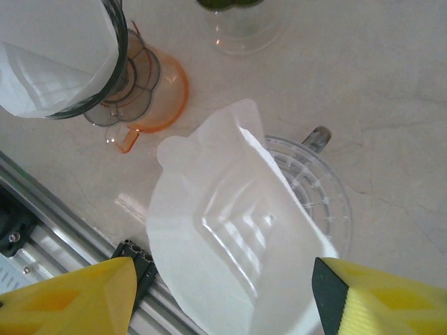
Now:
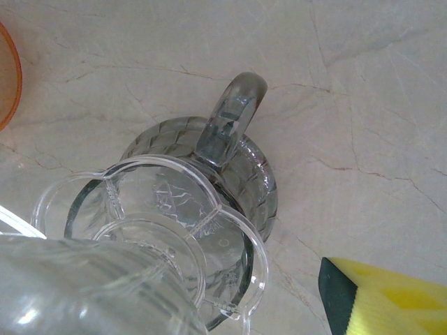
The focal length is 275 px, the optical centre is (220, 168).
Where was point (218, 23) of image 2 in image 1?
[303, 96]
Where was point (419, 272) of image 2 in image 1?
[403, 270]
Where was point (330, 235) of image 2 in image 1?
[348, 233]
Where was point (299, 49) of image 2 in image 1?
[347, 119]
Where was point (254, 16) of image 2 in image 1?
[325, 96]
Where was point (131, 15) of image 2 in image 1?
[255, 82]
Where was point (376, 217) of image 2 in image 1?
[379, 227]
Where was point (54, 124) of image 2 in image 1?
[192, 131]
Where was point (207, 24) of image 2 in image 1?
[297, 95]
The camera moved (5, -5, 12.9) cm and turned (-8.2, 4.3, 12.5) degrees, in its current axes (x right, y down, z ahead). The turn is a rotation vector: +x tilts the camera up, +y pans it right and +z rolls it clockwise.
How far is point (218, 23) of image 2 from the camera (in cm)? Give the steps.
Match in image 1: (303, 96)
Lens distortion: small
Without the rotation = (303, 96) rotated by (8.2, -4.3, -12.5) degrees = (262, 39)
Shift in x = 262 - 218 = 44 px
Pixels from centre = 262 - 220 = 42 px
Depth = (focal length * move right - pixels from centre * move ahead) / shift = (275 * 5 - 42 * 12.9) / 44 = (1375 - 541.8) / 44 = 833.2 / 44 = 18.9 cm
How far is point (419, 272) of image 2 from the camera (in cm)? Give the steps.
Match in image 1: (403, 270)
Lens distortion: small
Without the rotation = (403, 270) rotated by (8.2, -4.3, -12.5) degrees = (382, 188)
Shift in y = 188 - 272 = -84 px
Pixels from centre = 188 - 168 = 20 px
Depth = (focal length * move down - pixels from centre * move ahead) / shift = (275 * (-5) - 20 * 12.9) / (-84) = (-1375 - 258) / (-84) = -1633 / (-84) = 19.4 cm
